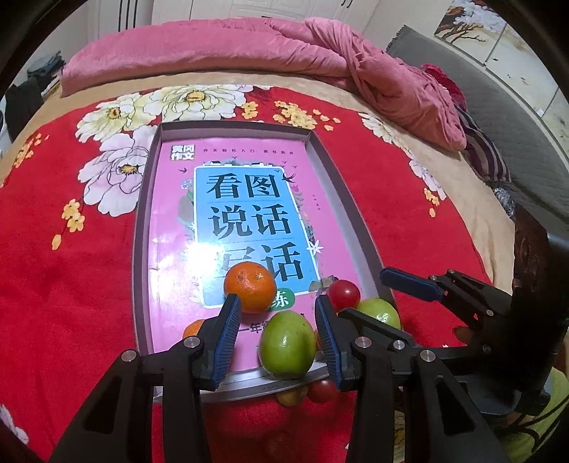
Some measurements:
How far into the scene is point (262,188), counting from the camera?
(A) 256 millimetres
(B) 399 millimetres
(A)

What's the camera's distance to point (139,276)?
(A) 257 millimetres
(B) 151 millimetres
(B)

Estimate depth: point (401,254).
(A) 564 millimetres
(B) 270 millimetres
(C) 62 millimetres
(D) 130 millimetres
(B)

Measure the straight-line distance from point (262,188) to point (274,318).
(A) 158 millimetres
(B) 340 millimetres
(A)

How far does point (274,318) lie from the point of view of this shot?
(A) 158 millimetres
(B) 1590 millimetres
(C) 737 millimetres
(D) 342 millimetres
(A)

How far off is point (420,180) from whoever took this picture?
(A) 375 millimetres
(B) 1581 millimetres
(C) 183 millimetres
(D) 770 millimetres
(A)

